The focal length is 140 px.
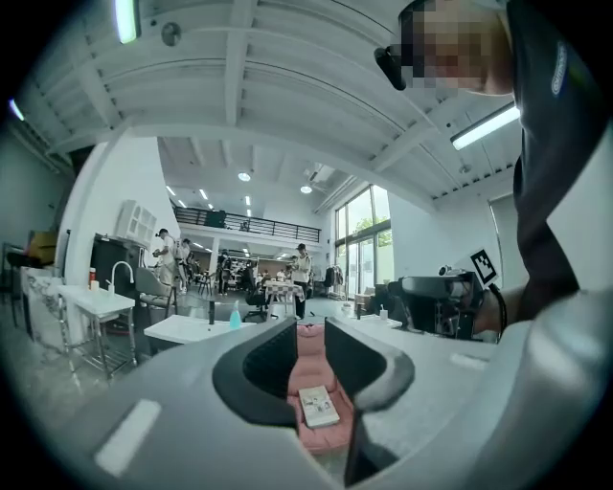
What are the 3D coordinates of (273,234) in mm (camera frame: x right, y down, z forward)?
(-1746, -629, 6966)

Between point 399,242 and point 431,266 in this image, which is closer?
point 431,266

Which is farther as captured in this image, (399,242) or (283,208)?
(283,208)

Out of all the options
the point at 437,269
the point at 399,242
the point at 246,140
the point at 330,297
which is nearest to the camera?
the point at 246,140

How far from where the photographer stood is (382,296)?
2658 mm

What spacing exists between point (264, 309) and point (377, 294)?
2326 millimetres

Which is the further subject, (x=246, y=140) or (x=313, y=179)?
(x=313, y=179)

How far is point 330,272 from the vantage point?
5.888 meters

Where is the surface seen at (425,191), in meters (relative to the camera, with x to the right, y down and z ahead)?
(2.300, -1.101, 2.258)

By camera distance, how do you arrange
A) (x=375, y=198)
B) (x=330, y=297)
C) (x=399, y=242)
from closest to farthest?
(x=399, y=242) → (x=375, y=198) → (x=330, y=297)

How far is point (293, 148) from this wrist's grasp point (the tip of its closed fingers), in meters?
1.847

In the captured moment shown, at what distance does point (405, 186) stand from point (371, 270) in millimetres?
3171

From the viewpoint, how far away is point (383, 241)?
4238 millimetres

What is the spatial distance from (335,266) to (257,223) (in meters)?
4.267

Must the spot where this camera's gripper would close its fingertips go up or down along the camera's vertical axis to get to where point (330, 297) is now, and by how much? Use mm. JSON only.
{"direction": "down", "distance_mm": 2173}

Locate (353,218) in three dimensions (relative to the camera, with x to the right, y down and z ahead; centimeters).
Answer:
(189.1, -121.6, 579.2)

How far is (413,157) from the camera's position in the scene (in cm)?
157.2

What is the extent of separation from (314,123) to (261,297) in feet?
8.912

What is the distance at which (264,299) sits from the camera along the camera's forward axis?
7.375 ft

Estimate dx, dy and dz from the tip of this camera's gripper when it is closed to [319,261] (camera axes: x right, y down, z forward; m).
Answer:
(0.546, 0.681, 7.252)

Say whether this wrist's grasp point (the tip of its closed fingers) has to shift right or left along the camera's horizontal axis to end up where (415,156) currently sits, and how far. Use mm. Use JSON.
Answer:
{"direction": "right", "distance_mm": 1495}

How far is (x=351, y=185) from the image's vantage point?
17.098 feet

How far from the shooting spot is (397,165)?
1785mm

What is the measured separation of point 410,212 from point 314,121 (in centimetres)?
313.1

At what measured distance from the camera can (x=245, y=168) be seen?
20.387ft

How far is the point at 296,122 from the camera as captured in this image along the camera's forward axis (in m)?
1.342

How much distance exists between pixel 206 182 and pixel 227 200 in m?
1.404
